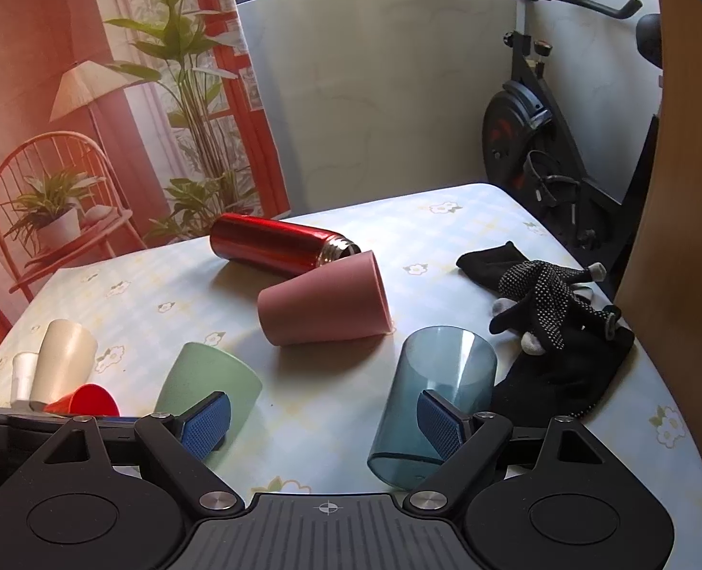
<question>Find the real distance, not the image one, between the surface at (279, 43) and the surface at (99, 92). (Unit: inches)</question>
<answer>26.4 inches</answer>
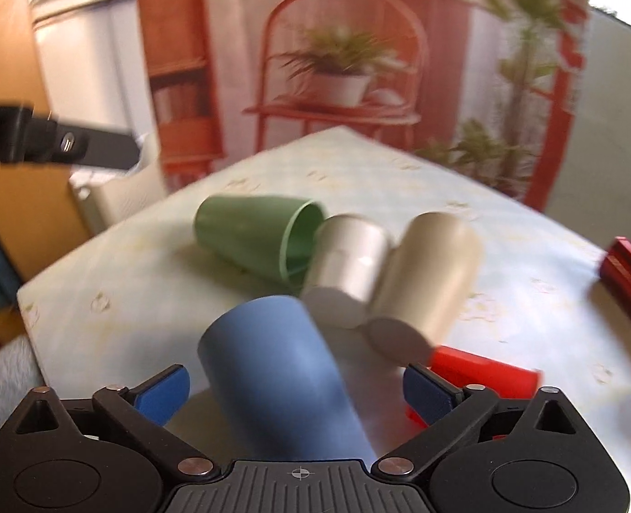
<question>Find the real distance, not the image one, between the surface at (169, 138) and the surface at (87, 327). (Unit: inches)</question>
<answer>31.3 inches</answer>
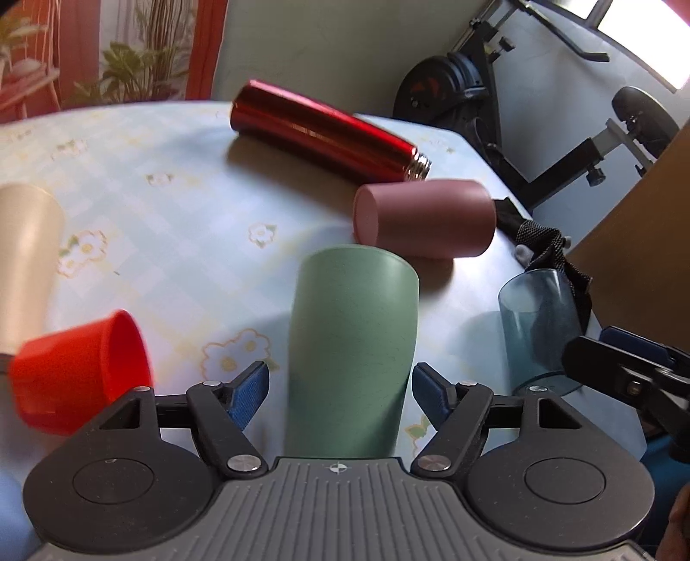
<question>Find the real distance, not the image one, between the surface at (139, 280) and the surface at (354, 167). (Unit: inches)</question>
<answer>8.0 inches</answer>
